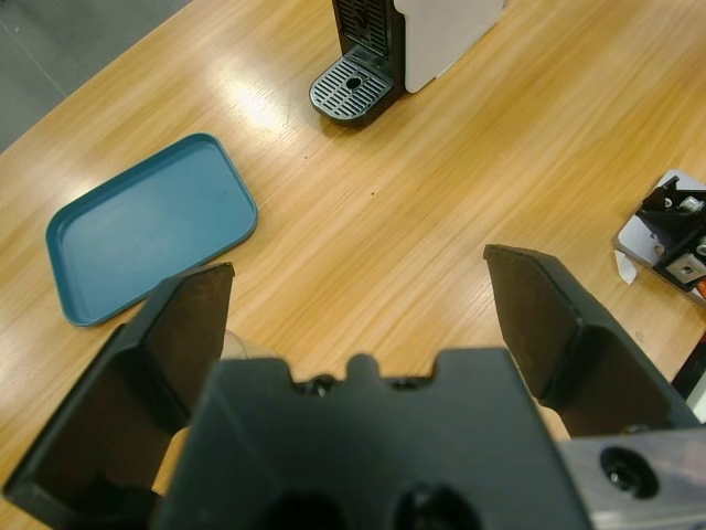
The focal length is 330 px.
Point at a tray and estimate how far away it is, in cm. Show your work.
Location: (143, 225)
Edge pixels: (55, 280), (238, 174)
Span in pixels = √((238 − 55)² + (280 − 174)²) = 211 px
Physical span ≈ 24.4 cm
Distance = focal length × physical span / span in pixels = 330 × 24.4 / 211 = 38.2 cm
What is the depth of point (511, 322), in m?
0.104
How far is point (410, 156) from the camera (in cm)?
37.7
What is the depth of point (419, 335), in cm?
31.5
